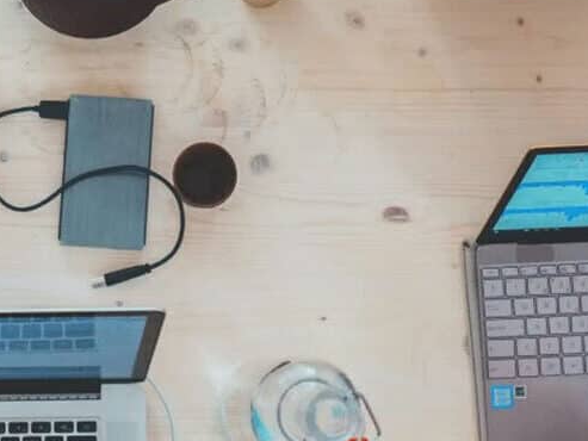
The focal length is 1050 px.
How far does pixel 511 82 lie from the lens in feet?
3.65

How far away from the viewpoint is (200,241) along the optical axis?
40.6 inches

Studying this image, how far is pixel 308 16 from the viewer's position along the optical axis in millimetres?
1077

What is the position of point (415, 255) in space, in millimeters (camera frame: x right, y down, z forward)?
(117, 34, 1075)

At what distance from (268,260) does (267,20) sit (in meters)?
0.24

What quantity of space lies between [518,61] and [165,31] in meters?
0.36

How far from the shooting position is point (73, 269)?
3.30 feet

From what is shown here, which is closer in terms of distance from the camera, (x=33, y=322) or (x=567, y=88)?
(x=33, y=322)

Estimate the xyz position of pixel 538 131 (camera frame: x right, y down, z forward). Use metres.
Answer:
(0.24, -0.09, 1.11)

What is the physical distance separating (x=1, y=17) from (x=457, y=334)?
547 mm

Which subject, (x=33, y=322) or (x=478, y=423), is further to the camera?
(x=478, y=423)

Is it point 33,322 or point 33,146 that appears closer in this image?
point 33,322

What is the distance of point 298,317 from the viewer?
104 cm

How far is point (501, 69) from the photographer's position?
1112 millimetres

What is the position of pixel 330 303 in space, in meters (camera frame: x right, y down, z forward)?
(0.03, 0.08, 1.05)

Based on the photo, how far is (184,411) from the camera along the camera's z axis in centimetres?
101

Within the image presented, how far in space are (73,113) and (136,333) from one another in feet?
0.83

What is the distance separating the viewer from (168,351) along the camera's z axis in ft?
3.32

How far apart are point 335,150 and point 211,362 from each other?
24 cm

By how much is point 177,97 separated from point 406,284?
292mm

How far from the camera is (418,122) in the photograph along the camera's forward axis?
3.58 ft
